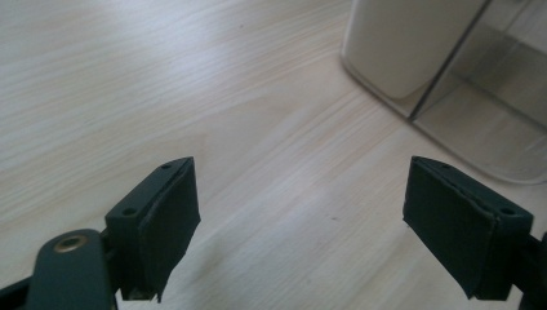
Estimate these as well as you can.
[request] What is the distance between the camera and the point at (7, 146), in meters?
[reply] Roughly 0.149 meters from the viewpoint.
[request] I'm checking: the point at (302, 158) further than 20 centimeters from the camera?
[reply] No.
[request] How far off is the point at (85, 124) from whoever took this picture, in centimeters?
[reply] The depth is 16.0 centimeters.
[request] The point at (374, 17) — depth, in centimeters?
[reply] Somewhere near 15.7 centimeters.
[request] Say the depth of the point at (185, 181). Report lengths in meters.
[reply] I'd estimate 0.087 meters.
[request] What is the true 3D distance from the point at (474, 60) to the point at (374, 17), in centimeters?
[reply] roughly 9.6 centimeters
